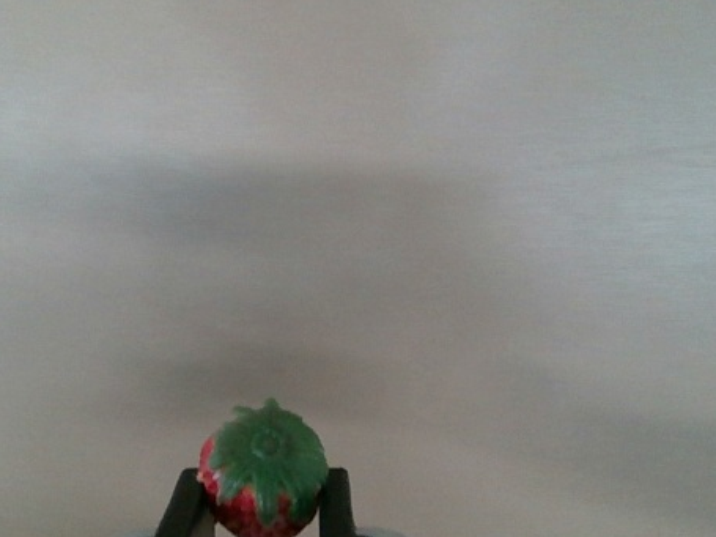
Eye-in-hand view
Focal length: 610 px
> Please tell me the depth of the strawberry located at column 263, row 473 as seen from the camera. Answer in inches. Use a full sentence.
The camera sees the strawberry located at column 263, row 473 at a depth of 5.6 in.
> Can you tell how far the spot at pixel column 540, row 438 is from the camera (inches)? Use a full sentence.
The spot at pixel column 540, row 438 sits 10.2 in from the camera.
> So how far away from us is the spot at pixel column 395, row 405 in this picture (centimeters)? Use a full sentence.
The spot at pixel column 395, row 405 has a depth from the camera of 26.8 cm.
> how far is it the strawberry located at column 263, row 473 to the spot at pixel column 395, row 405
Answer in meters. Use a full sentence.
The actual distance between the strawberry located at column 263, row 473 and the spot at pixel column 395, row 405 is close to 0.133 m.
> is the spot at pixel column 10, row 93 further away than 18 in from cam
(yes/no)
no
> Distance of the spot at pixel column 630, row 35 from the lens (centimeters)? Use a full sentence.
From where the picture was taken, the spot at pixel column 630, row 35 is about 23.7 cm away.
